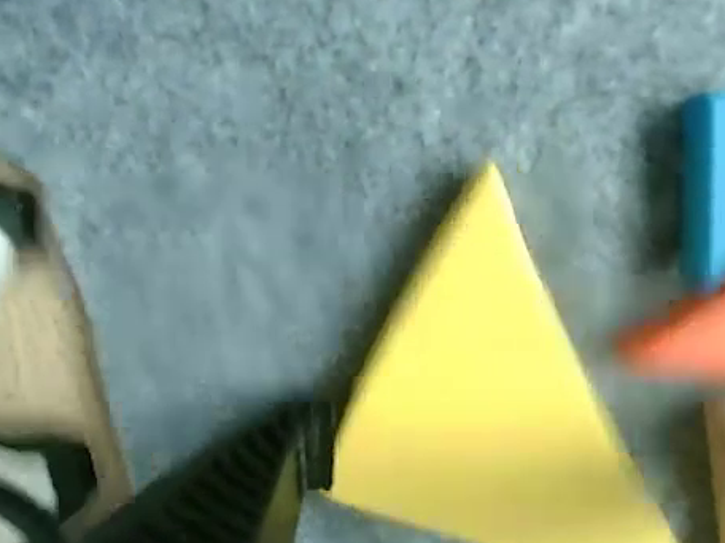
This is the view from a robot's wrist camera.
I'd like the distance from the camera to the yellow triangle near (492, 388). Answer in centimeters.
Roughly 10.8 centimeters from the viewpoint.
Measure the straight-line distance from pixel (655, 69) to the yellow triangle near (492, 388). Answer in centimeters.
approx 5.1 centimeters
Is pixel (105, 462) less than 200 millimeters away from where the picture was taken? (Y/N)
Y
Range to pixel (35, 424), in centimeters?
11.3 centimeters from the camera.
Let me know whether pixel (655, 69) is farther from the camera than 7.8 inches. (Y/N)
N
